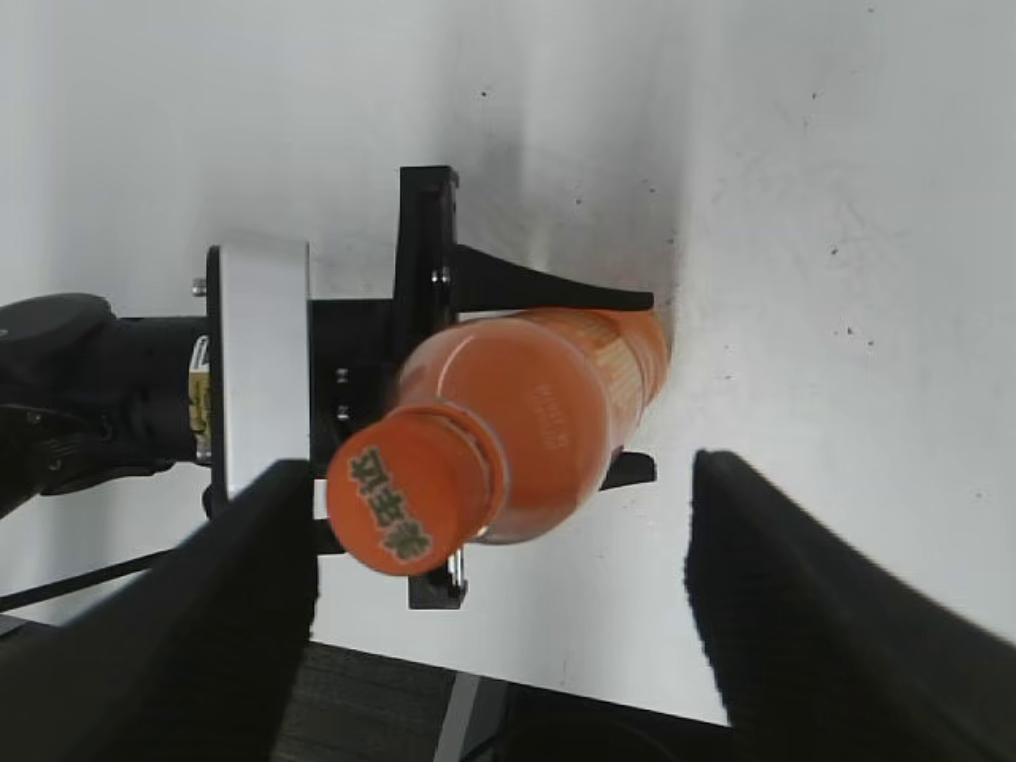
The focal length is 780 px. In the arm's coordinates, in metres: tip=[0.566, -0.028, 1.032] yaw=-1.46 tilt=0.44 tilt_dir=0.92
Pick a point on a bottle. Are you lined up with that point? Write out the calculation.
Bottle: at (510, 421)
Going straight down, the gripper lands at: (591, 423)
Error right in the picture ≈ -0.014 m
Error up in the picture ≈ 0.005 m
Picture right, in the arm's axes = (cos(yaw), sin(yaw)) = (cos(-1.46), sin(-1.46)) = (0.111, -0.994)
Picture up, in the arm's axes = (-sin(yaw), cos(yaw)) = (0.994, 0.111)
Move = error right · picture right + error up · picture up = -0.014 · (0.111, -0.994) + 0.005 · (0.994, 0.111) = (0.003, 0.014) m
Target = tip + move = (0.566, -0.028) + (0.003, 0.014) = (0.569, -0.014) m
Length of the move = √(0.003² + 0.014²) = 0.014 m
Lined up (within 0.02 m)? 0.014 < 0.02, so yes
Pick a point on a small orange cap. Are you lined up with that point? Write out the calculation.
Small orange cap: at (410, 480)
Going straight down, the gripper lands at: (591, 423)
Error right in the picture ≈ -0.022 m
Error up in the picture ≈ 0.000 m
Picture right, in the arm's axes = (cos(yaw), sin(yaw)) = (cos(-1.46), sin(-1.46)) = (0.111, -0.994)
Picture up, in the arm's axes = (-sin(yaw), cos(yaw)) = (0.994, 0.111)
Move = error right · picture right + error up · picture up = -0.022 · (0.111, -0.994) + 0.000 · (0.994, 0.111) = (-0.002, 0.022) m
Target = tip + move = (0.566, -0.028) + (-0.002, 0.022) = (0.564, -0.006) m
Length of the move = √((-0.002)² + 0.022²) = 0.022 m
Lined up (within 0.02 m)? 0.022 ≥ 0.02, so no
